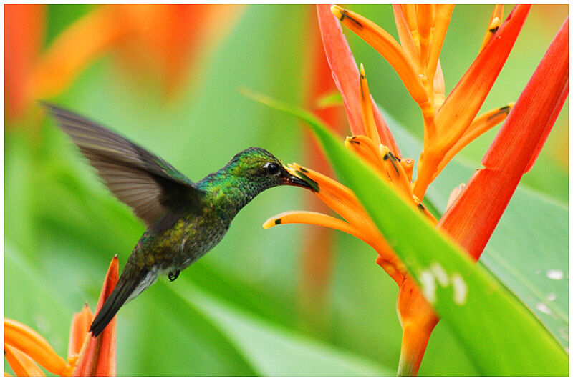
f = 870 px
<question>Which has more distance from the camera: the hummingbird at pixel column 169, row 203 or the broad green leaf at pixel column 438, row 258?</question>
<answer>hummingbird</answer>
<question>Depth check: is the point at column 550, row 214 in front of the heliconia flower at pixel column 438, row 139 from the camera's point of view? True or false?</question>
<answer>false</answer>
<question>Estimate the camera's range to the point at column 26, row 201. Answer in meters. Just the number.</question>
<answer>0.416</answer>
<question>Could you estimate how far the point at column 65, row 281 is from the camera, in meters? Just the number.</question>
<answer>0.444</answer>
<question>Not the pixel distance, the real one: how far is the heliconia flower at pixel column 438, row 139 from the broad green leaf at pixel column 438, row 258, in meters? Just the number.</question>
<answer>0.047</answer>
<question>The point at column 65, row 281 to the point at column 16, row 116, how far, in meters? Just the number.</question>
<answer>0.088</answer>
<question>Could you estimate how far the point at column 16, row 116 is from the camera, in meters? Just the number.</question>
<answer>0.437</answer>
